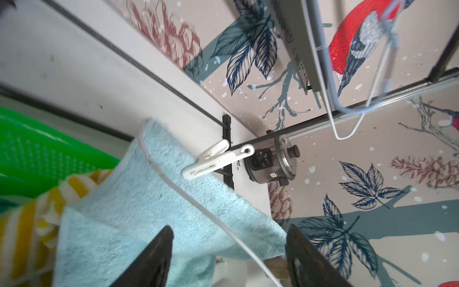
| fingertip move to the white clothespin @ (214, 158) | Left: 0.5 in, up: 0.1 in and forward: 2.8 in |
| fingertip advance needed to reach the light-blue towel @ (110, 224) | 1.3 in |
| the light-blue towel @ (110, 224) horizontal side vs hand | Left |
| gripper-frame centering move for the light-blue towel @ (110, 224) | Left: 4.1 in and down: 1.5 in |
